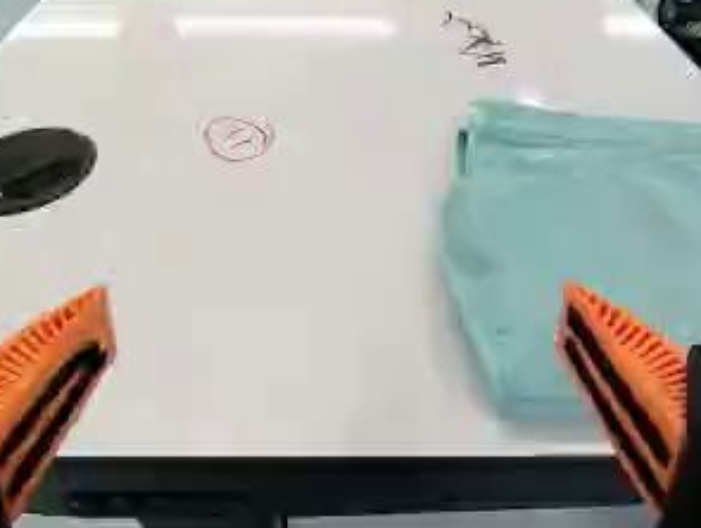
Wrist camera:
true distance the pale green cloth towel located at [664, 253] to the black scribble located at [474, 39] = 27.2 cm
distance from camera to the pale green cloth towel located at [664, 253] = 29.7 cm
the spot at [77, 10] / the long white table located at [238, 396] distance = 44.6 cm
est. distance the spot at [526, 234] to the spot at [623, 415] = 16.0 cm
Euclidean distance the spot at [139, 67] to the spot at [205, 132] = 11.4 cm
